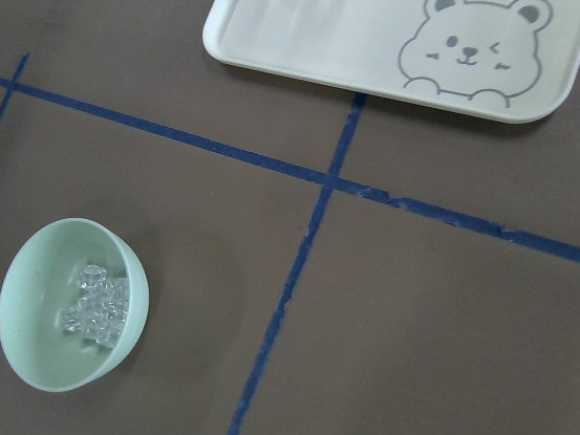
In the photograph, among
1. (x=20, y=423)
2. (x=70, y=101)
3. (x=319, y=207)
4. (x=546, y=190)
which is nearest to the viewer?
(x=546, y=190)

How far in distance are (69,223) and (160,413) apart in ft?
0.570

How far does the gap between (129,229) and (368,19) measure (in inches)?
11.00

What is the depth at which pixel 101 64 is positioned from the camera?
50.6cm

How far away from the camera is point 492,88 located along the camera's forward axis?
0.357m

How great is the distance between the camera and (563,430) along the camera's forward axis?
29.7 cm

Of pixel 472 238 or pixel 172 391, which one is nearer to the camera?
pixel 472 238

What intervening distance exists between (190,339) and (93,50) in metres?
0.327

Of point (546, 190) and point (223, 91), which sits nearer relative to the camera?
point (546, 190)

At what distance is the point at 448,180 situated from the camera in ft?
1.164

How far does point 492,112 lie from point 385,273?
0.448 ft

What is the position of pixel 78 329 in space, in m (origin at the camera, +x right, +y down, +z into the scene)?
(-0.187, 0.099, 0.426)

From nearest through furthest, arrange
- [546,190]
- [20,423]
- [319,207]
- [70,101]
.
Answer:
1. [546,190]
2. [319,207]
3. [20,423]
4. [70,101]

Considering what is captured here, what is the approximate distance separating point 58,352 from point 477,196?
0.366 meters

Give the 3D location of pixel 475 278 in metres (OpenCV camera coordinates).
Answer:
(0.127, 0.042, 0.334)

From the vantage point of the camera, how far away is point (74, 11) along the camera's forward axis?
54.0 cm

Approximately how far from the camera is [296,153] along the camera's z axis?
0.403m

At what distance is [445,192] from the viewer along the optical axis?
1.160ft

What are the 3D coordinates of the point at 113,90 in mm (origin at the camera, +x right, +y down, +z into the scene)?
(-179, -129, 491)

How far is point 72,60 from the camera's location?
20.57 inches

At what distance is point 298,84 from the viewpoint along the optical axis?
0.417m

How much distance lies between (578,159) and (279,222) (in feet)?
0.714
